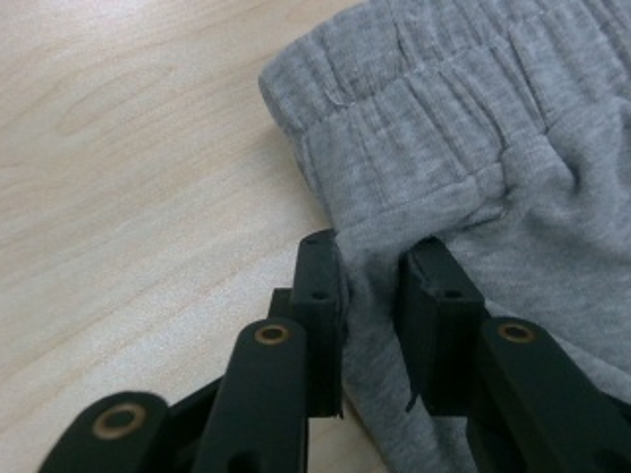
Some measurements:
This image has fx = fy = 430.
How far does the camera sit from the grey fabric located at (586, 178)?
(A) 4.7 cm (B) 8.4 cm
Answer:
B
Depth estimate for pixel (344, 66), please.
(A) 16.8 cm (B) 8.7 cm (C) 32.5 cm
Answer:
B
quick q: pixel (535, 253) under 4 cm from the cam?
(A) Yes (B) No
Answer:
B
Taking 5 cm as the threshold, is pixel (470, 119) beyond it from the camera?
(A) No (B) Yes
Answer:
B
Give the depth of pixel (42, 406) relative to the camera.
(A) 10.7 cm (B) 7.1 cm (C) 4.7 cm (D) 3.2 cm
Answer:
A
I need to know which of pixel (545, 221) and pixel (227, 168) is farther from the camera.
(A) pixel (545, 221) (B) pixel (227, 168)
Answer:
B
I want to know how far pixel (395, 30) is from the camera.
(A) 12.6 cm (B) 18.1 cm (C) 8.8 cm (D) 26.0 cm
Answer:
C
